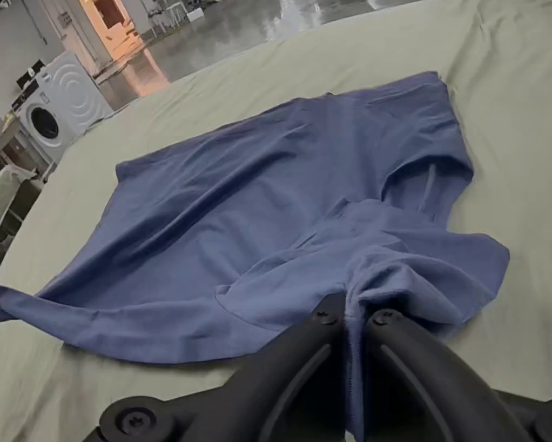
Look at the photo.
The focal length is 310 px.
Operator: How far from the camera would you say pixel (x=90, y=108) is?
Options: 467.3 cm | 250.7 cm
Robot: 250.7 cm
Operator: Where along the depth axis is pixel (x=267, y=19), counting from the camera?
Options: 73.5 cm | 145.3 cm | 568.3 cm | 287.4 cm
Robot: 287.4 cm
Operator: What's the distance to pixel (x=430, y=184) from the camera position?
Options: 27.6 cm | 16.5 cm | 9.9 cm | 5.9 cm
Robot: 27.6 cm
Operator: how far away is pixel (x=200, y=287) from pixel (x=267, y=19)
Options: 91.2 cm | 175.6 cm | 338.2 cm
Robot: 338.2 cm
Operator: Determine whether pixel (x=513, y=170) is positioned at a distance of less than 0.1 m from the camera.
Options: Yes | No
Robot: No
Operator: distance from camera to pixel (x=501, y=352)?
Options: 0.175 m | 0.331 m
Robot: 0.175 m
